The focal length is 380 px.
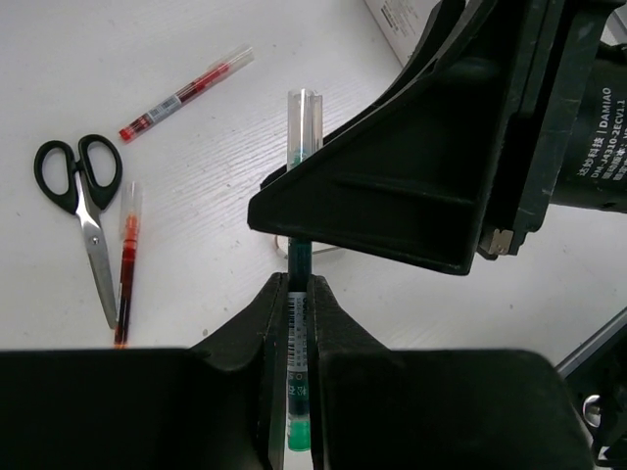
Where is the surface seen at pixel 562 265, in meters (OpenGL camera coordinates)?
(0.254, -0.026, -0.391)

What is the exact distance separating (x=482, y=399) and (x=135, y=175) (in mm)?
340

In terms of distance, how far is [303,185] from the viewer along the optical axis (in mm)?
135

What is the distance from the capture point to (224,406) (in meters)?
0.050

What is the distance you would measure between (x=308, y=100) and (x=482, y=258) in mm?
283

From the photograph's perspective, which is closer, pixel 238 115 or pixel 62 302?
pixel 62 302

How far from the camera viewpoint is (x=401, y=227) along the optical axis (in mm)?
134

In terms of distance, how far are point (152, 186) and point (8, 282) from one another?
128 millimetres

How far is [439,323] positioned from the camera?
0.354m

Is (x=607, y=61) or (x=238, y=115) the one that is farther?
(x=238, y=115)

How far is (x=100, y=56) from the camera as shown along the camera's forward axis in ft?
1.081

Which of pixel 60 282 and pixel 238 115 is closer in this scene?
pixel 60 282

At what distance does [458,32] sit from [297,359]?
113 millimetres

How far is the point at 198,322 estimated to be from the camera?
0.313 m

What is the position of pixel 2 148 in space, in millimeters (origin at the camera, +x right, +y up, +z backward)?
(-251, 74, -303)

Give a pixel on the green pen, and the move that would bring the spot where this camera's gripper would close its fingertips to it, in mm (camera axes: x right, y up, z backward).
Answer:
(298, 352), offset (0, -21, 22)

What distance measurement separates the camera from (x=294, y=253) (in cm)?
14.6

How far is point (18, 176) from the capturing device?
30.2 cm
